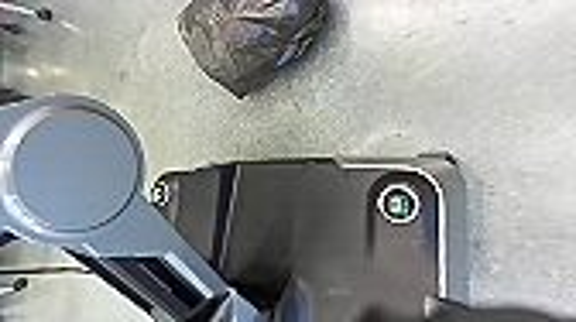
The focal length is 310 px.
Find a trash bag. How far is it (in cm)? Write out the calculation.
Pixel: (248, 35)
Opposite edges: (190, 49), (303, 49)
Apparent span = 303 - 190 = 113 px
Real span ≈ 27.6 cm
Distance = focal length · real span / apparent span = 310 · 27.6 / 113 = 75.7 cm
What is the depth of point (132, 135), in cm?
30.3
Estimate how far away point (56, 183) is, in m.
0.254
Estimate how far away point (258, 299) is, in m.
0.538
